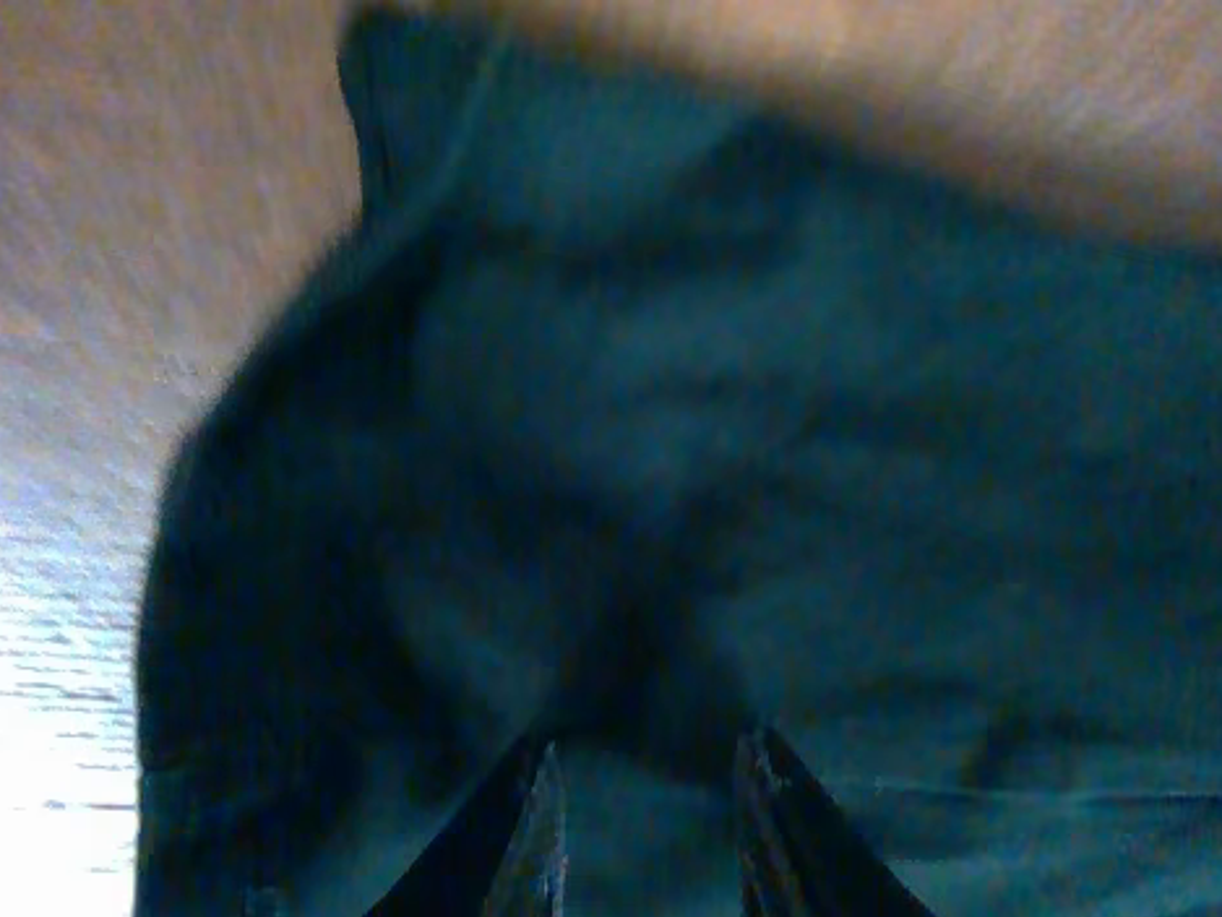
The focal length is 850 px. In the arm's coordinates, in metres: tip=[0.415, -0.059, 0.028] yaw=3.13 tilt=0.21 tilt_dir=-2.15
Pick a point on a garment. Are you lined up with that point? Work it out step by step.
Garment: pixel (702, 441)
Going straight down, the gripper lands at: (622, 620)
Offset right in the image ~ 0.012 m
Offset up in the image ~ 0.029 m
Image right, in the arm's axes = (cos(yaw), sin(yaw)) = (cos(3.13), sin(3.13)) = (-1.000, 0.012)
Image up, in the arm's axes = (-sin(yaw), cos(yaw)) = (-0.012, -1.000)
Move = offset right * image right + offset up * image up = 0.012 * (-1.000, 0.012) + 0.029 * (-0.012, -1.000) = (-0.012, -0.029) m
New position = tip + move = (0.415, -0.059) + (-0.012, -0.029) = (0.403, -0.088) m
Length of the move = sqrt((-0.012)**2 + (-0.029)**2) = 0.031 m
Lined up (within 0.02 m)? 0.031 >= 0.02, so no
